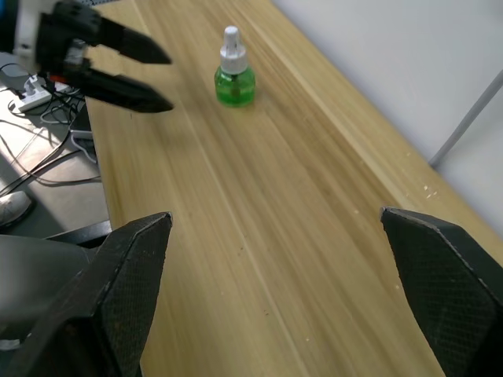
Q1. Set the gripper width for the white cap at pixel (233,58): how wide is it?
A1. Around 2.6 cm

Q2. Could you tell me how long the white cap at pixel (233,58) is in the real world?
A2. Around 4.5 cm

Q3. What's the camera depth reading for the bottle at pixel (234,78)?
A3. Around 32.3 cm

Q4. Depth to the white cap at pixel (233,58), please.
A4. Around 30.9 cm

